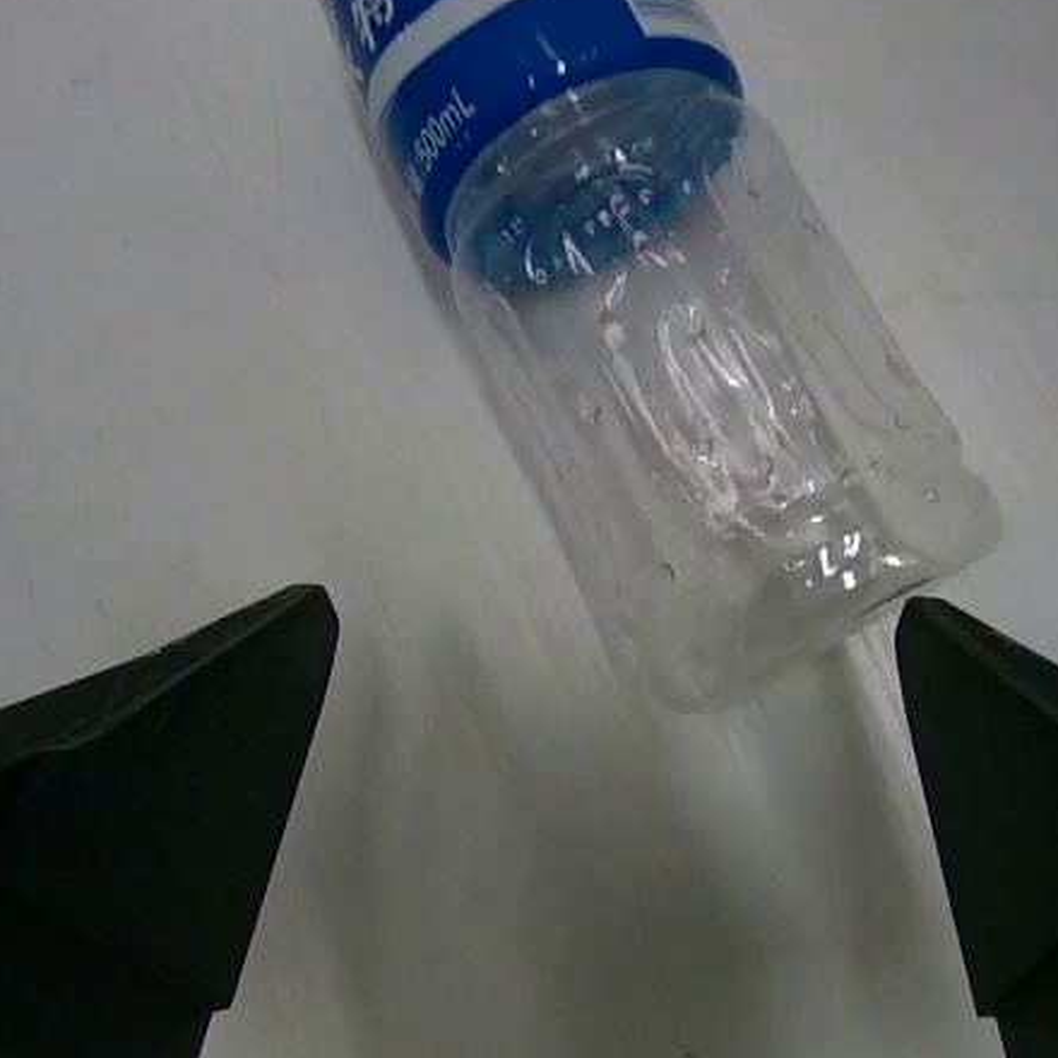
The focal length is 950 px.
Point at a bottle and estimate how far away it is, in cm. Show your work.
Position in the image: (676, 335)
Endpoints: (470, 339), (796, 175)
Apparent size = √((796 - 470)² + (339 - 175)²) = 365 px
Actual size ≈ 8.0 cm
Depth = focal length × actual size / apparent size = 950 × 8.0 / 365 = 20.8 cm
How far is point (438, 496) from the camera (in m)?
0.199
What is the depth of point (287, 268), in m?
0.208
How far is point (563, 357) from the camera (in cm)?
20.2
